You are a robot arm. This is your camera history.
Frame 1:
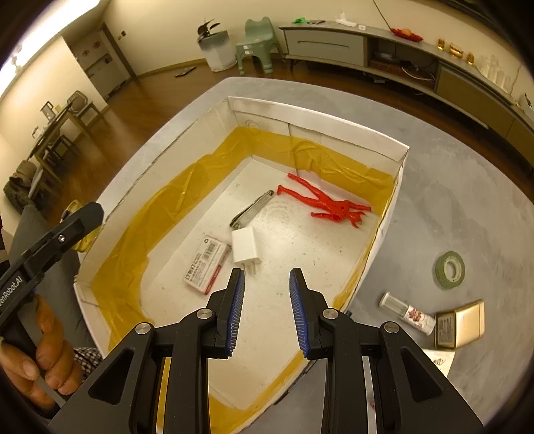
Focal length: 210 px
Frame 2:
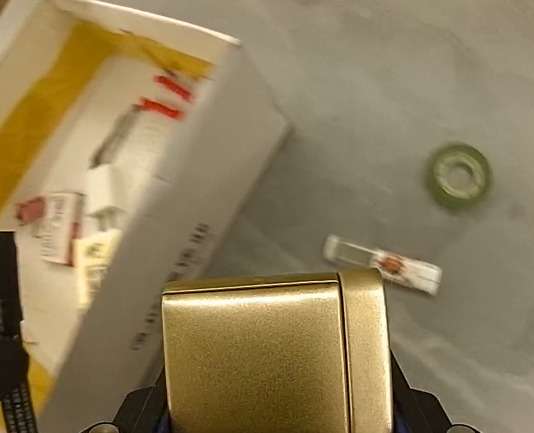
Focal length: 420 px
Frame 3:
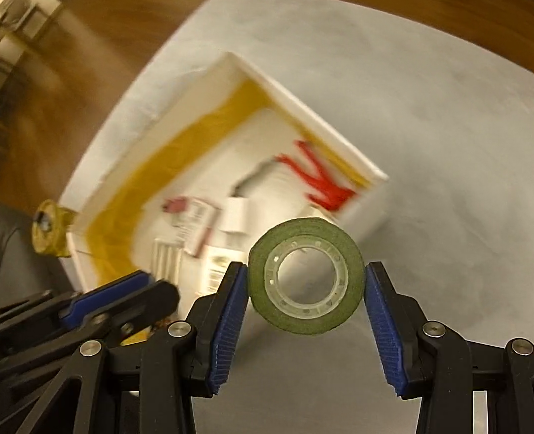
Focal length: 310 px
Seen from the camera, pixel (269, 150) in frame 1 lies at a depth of 27.8 cm.
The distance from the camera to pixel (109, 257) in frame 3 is 37.9 cm.
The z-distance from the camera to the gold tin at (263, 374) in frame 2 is 8.9 cm.
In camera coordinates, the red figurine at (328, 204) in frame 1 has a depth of 25.1 cm.
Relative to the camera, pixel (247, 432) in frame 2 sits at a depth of 8.6 cm.
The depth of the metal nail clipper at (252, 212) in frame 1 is 28.4 cm.
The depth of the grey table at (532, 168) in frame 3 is 26.3 cm.
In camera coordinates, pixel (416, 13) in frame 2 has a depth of 32.2 cm.
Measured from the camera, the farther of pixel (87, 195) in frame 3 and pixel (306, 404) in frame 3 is pixel (87, 195) in frame 3.
